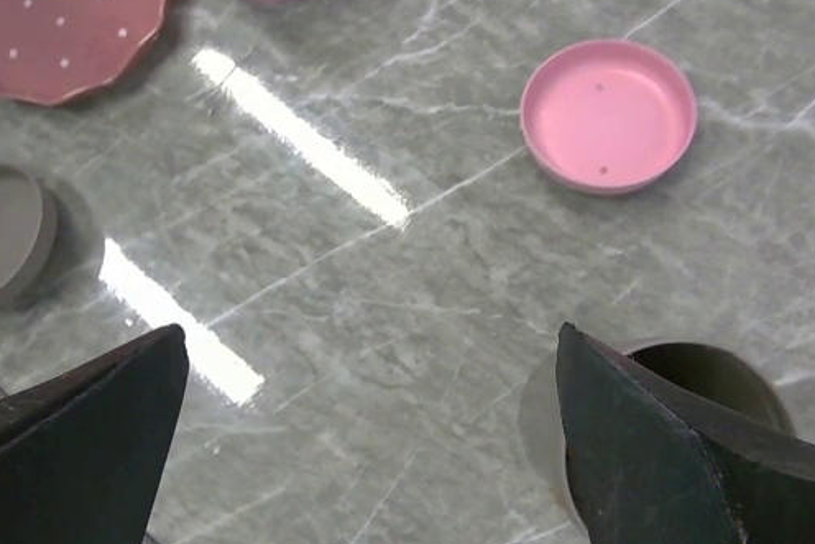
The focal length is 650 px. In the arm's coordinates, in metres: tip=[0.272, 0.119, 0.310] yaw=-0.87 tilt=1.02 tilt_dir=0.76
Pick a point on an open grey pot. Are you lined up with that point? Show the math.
Open grey pot: at (707, 380)
Going straight down, the gripper lands at: (427, 351)
Offset right in the picture ≈ 0.144 m
Offset up in the picture ≈ -0.015 m
Picture right, in the arm's axes = (cos(yaw), sin(yaw)) = (cos(-0.87), sin(-0.87)) = (0.645, -0.764)
Picture up, in the arm's axes = (-sin(yaw), cos(yaw)) = (0.764, 0.645)
Move = offset right × picture right + offset up × picture up = 0.144 × (0.645, -0.764) + (-0.015) × (0.764, 0.645) = (0.081, -0.120) m
Target = tip + move = (0.272, 0.119) + (0.081, -0.120) = (0.353, -0.001) m
Distance to move = √(0.081² + (-0.120)²) = 0.145 m
Lined up (within 0.02 m)? 0.145 ≥ 0.02, so no
